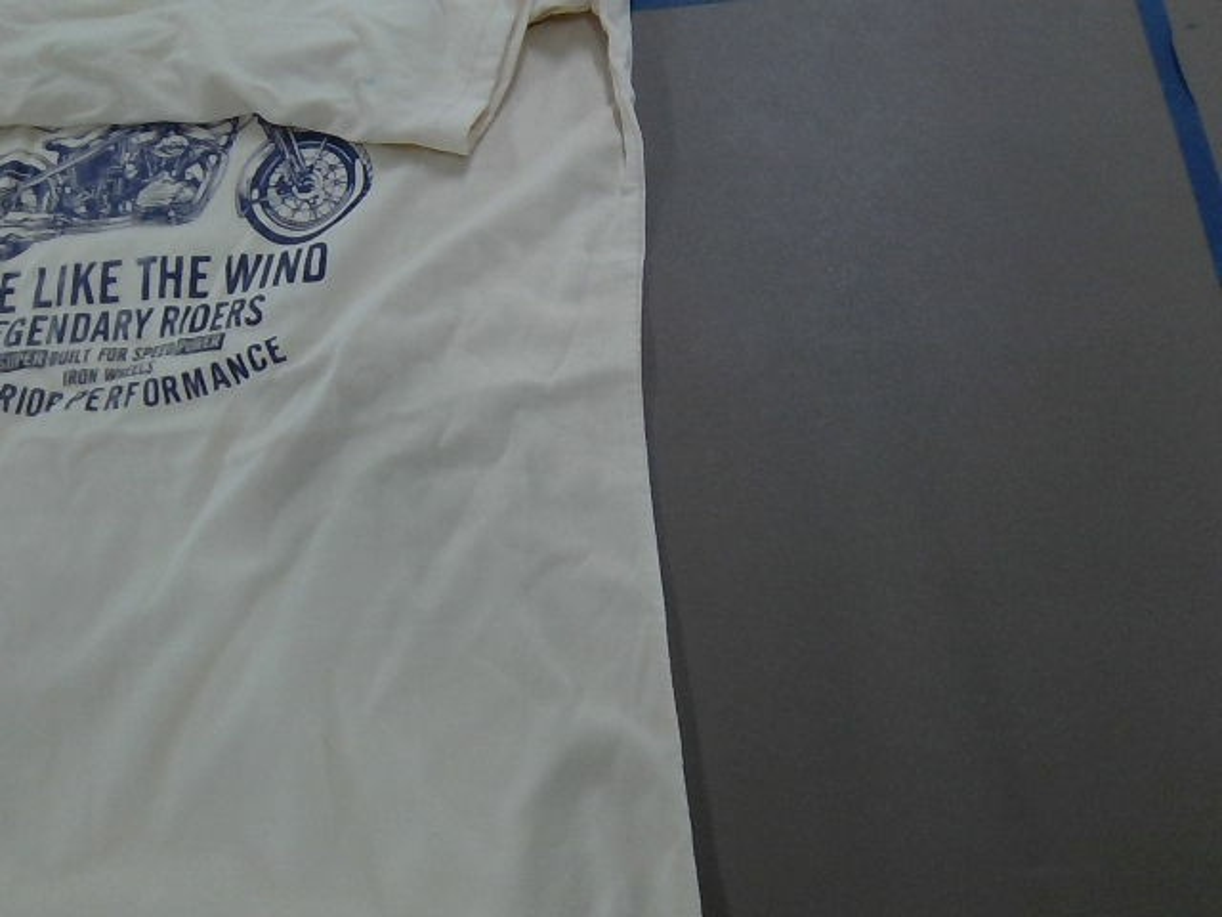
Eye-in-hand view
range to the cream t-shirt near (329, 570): 0.282 meters
